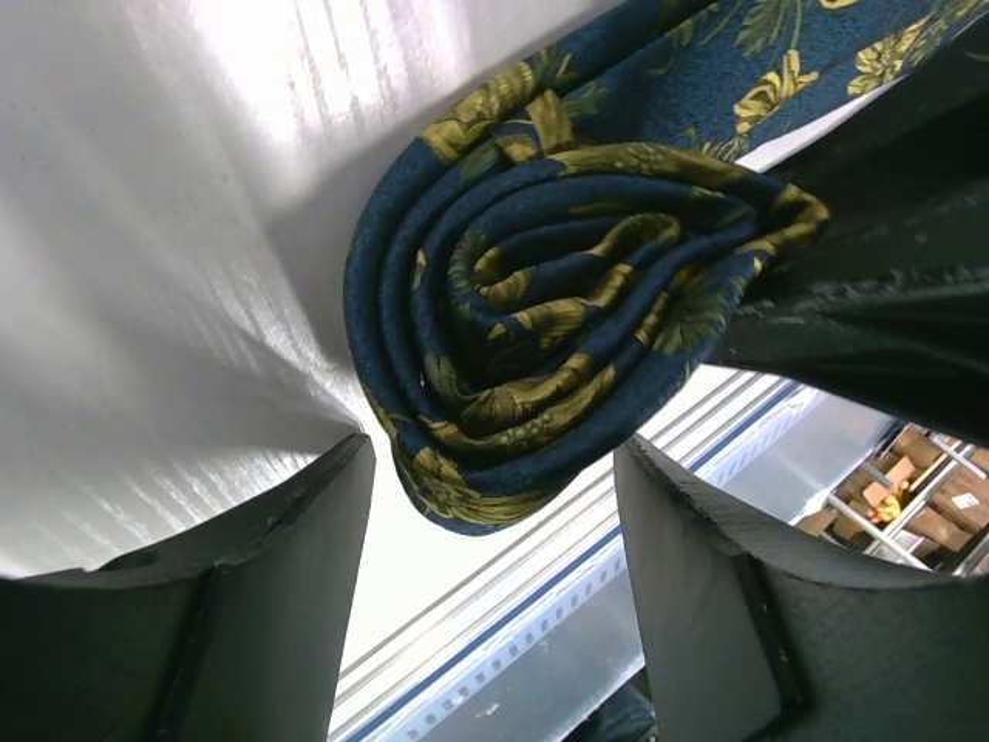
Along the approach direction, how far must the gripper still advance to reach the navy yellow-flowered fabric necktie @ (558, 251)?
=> around 1.0 cm
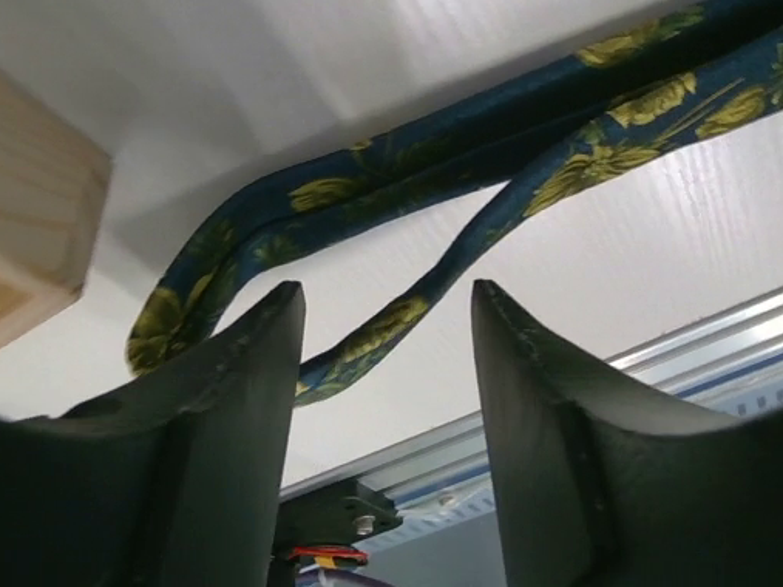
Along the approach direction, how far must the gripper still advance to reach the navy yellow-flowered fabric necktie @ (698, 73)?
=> around 4.9 cm
